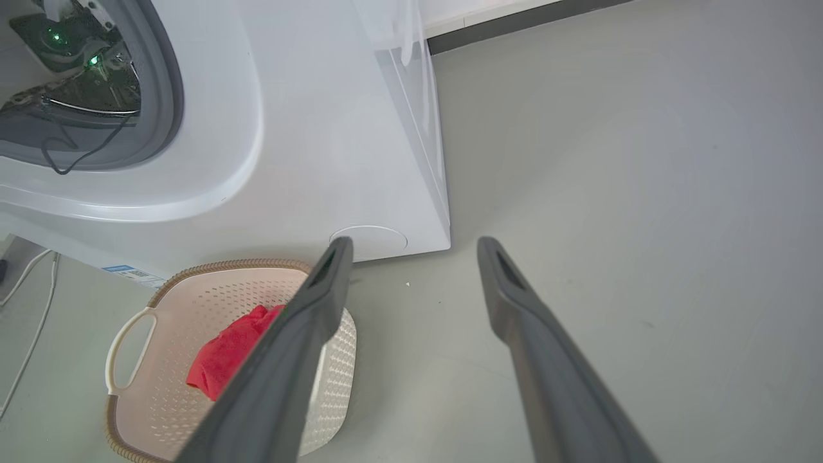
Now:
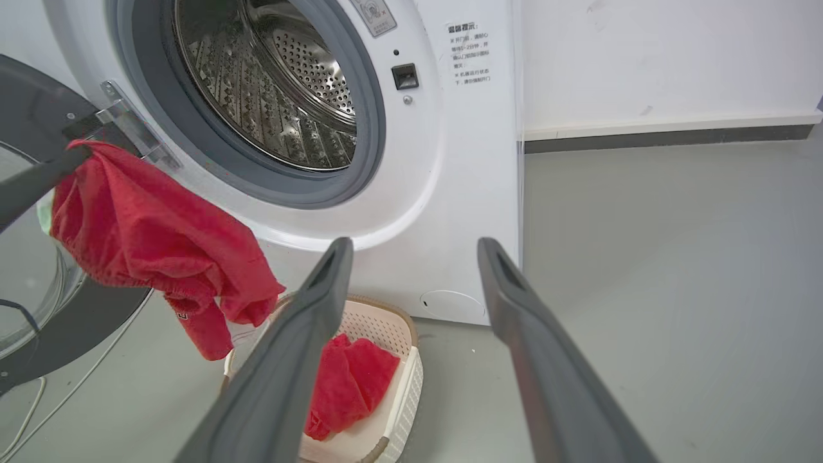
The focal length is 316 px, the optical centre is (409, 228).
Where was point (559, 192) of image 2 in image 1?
[474, 89]
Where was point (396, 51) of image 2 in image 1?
out of view
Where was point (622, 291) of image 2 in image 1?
[552, 183]
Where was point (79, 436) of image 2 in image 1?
out of view
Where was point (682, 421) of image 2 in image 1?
[629, 304]
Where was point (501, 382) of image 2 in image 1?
[440, 311]
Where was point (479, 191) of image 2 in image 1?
[324, 76]
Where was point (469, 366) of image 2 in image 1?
[404, 303]
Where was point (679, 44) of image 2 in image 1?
out of view
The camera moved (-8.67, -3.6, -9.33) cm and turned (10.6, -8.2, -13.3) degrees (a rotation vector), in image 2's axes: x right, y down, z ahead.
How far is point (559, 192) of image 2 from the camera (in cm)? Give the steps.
In image 1: (474, 89)
Lens distortion: small
Corrected for the turn = (474, 89) rotated by (-10.6, 8.2, 13.3) degrees = (541, 172)
Shift in y = 172 − 192 = -20 px
Pixels from centre = 172 − 228 = -56 px
Depth = (focal length × move down − pixels from centre × move ahead) / shift = (316 × (-3.6) − (-56) × (-9.33)) / (-20) = (-1137.6 − 522.48) / (-20) = -1660.08 / (-20) = 83.0 cm
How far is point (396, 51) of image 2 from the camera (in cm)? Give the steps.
In image 1: out of view, so can't triangulate
Depth ≈ 28.9 cm
